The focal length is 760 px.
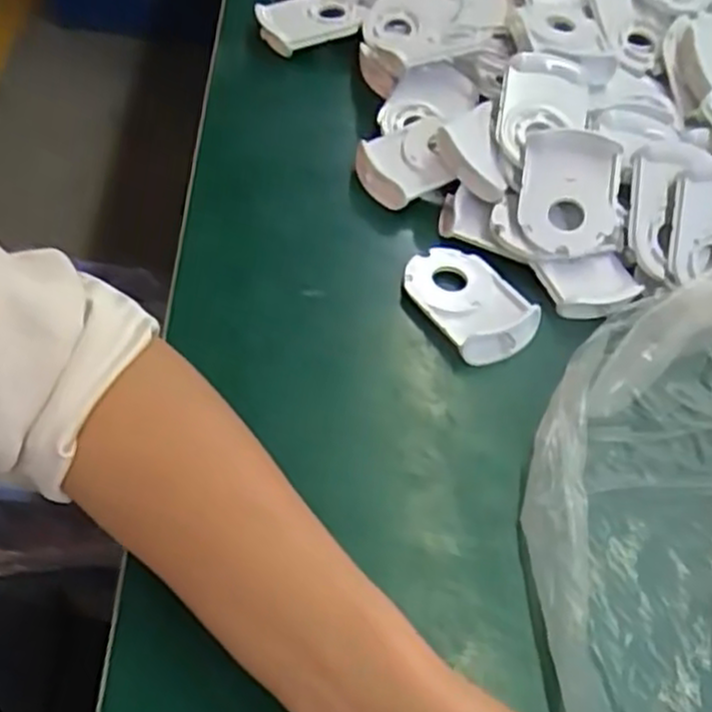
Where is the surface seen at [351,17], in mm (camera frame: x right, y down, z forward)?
(-3, -259, 594)

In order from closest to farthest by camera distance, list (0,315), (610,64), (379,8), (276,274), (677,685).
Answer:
(0,315) < (677,685) < (276,274) < (610,64) < (379,8)

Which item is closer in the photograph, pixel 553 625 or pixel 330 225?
pixel 553 625

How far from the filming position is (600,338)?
0.438m

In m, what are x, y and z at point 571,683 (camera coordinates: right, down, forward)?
(0.093, 0.142, 0.324)

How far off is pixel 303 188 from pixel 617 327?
21.8 centimetres

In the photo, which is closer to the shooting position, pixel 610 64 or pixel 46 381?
pixel 46 381

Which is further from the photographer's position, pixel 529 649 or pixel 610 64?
pixel 610 64

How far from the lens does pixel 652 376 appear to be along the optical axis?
427mm

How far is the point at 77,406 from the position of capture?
1.002ft

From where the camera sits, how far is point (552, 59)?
0.504 m

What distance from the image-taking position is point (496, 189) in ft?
1.574

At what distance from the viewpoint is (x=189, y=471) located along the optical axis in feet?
0.968

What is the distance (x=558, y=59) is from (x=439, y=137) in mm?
99

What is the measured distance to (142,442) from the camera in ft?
0.989

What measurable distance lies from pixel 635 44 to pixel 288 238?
0.300m

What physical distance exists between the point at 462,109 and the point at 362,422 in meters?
0.251

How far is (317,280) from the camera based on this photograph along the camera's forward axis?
0.450 meters

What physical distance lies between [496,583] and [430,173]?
27.0cm

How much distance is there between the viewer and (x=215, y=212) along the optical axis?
47.8 centimetres

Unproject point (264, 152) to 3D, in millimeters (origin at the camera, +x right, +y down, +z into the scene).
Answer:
(-62, -138, 526)

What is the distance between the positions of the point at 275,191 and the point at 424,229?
0.100 metres

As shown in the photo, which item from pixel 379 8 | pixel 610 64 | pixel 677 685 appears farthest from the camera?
pixel 379 8
